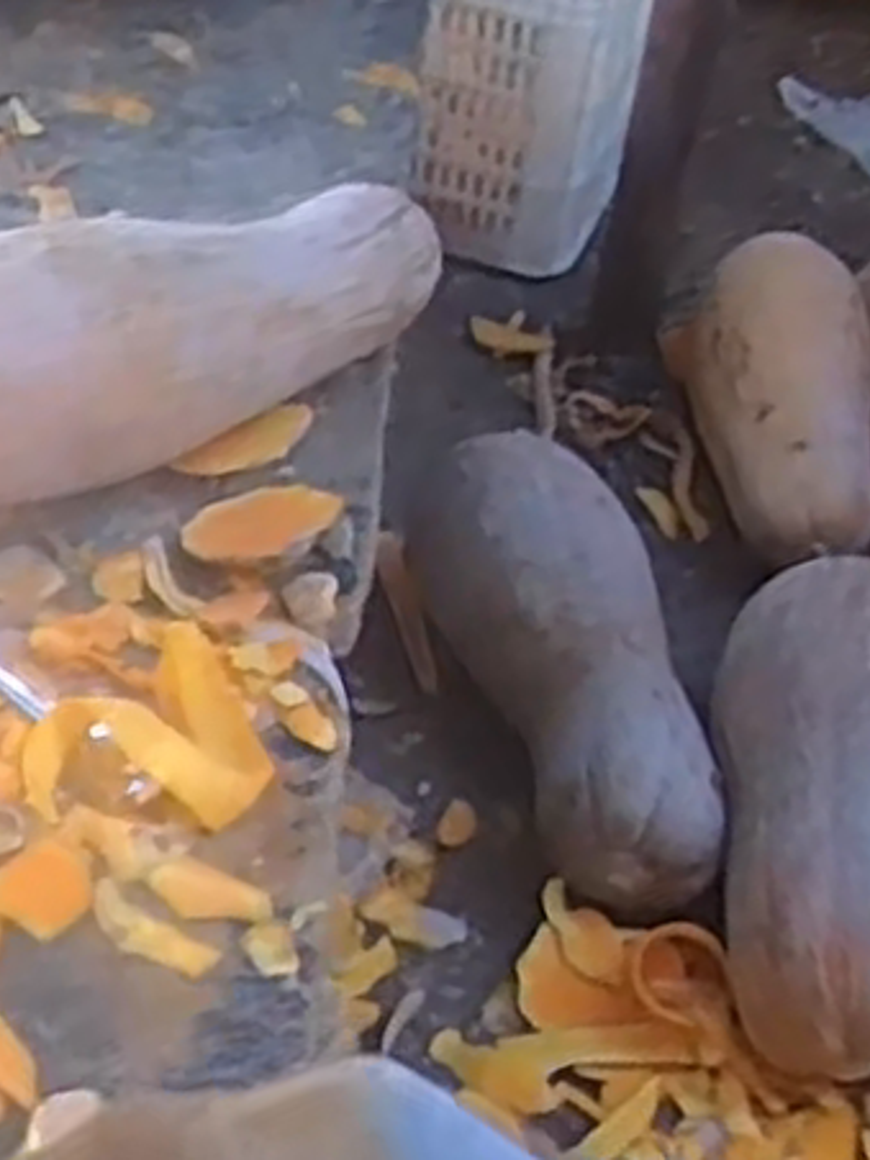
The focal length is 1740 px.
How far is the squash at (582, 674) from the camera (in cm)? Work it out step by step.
Opposite edges: (468, 437), (696, 899)
Physical size ~ 34.7 cm
Apparent size = sqrt((696 - 468)**2 + (899 - 437)**2) = 515 px
Distance = focal length * physical size / apparent size = 1740 * 34.7 / 515 = 117.2 cm
